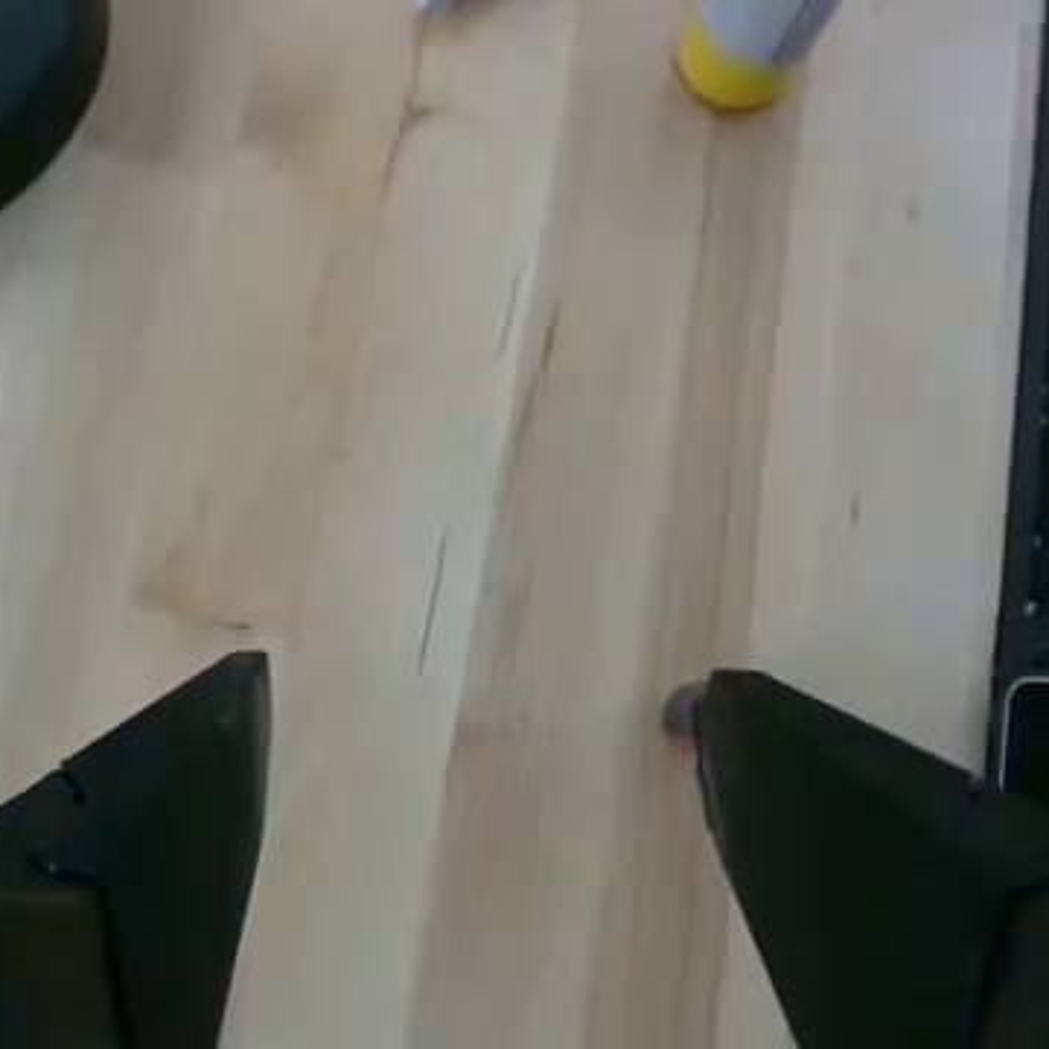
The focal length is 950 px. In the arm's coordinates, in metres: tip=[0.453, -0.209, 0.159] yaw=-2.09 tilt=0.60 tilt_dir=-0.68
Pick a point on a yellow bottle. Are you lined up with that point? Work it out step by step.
Yellow bottle: at (744, 56)
Where the gripper would land, going straight down: (392, 735)
Gap right in the image ≈ 0.093 m
Gap up in the image ≈ 0.178 m
Image right, in the arm's axes = (cos(yaw), sin(yaw)) = (cos(-2.09), sin(-2.09)) = (-0.496, -0.868)
Image up, in the arm's axes = (-sin(yaw), cos(yaw)) = (0.868, -0.496)
Move = gap right · image right + gap up · image up = 0.093 · (-0.496, -0.868) + 0.178 · (0.868, -0.496) = (0.108, -0.169) m
New position = tip + move = (0.453, -0.209) + (0.108, -0.169) = (0.561, -0.378) m
Distance to move = √(0.108² + (-0.169)²) = 0.201 m
Lined up (within 0.02 m)? 0.201 ≥ 0.02, so no
